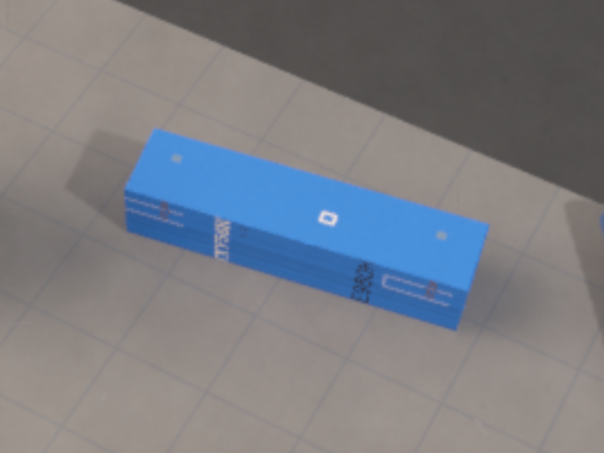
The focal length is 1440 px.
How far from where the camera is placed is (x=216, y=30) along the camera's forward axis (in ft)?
5.509

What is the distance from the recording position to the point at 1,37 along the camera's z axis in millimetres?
831

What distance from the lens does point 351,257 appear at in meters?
0.710

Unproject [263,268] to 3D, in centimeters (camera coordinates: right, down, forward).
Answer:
(-2.0, 2.2, 74.1)

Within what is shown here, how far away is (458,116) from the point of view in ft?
5.332

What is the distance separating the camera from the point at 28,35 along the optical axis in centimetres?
83.3

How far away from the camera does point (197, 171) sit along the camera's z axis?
2.410 feet

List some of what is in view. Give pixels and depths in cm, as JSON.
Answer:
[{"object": "box", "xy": [304, 227], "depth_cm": 71.8}]

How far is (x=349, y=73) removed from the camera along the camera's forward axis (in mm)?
1653

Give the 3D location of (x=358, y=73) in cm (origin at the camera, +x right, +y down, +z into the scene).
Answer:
(6.2, -17.1, 165.4)

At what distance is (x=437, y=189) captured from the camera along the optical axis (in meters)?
0.786
